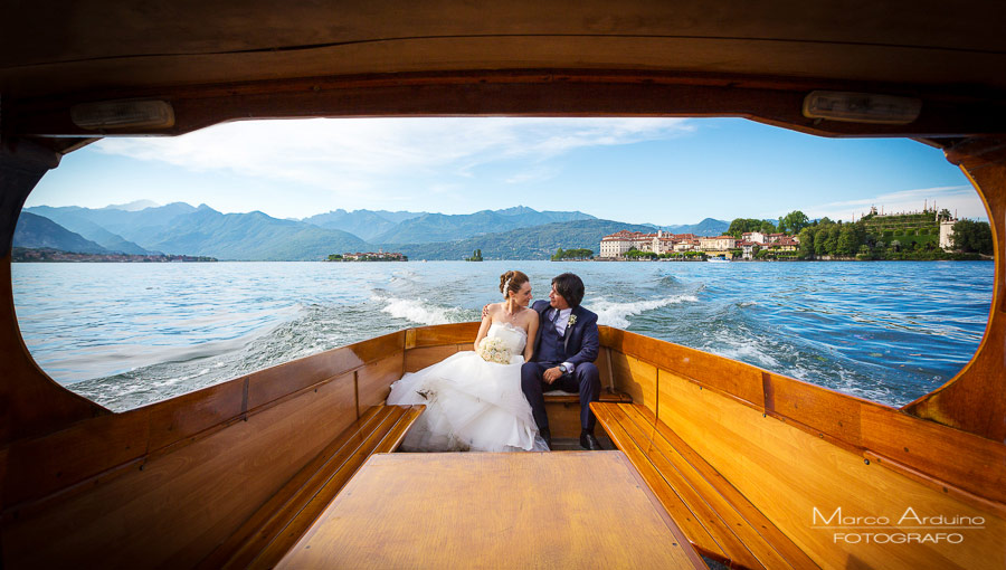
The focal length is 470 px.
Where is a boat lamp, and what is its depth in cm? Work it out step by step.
Position in the image: (862, 107)
Edge pixels: (804, 104), (920, 111)
Apparent size = √((920 - 804)² + (111 - 104)²) = 116 px
Physical size ≈ 27.0 cm
Distance from the camera = focal length × physical size / apparent size = 470 × 27.0 / 116 = 109.4 cm
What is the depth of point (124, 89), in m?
1.100
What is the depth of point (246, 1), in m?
1.050
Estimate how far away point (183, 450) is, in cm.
109.8
